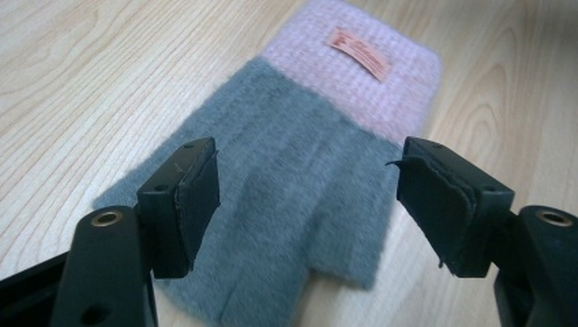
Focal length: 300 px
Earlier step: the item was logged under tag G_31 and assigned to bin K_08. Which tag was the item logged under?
G_31
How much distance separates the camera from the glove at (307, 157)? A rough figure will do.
The picture puts the glove at (307, 157) at a depth of 14 centimeters.
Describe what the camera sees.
A fuzzy knit item that looks like a fingerless glove lies on a light wood-grain surface. It is mostly grey-blue with a pale pink cuff that carries a small pinkish label. Two black gripper fingers reach in from the left and right sides.
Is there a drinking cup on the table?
No, there isn't.
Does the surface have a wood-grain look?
Yes, the surface has a light wood-grain pattern.
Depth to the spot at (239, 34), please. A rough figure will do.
From the lens, the spot at (239, 34) is about 18 centimeters away.
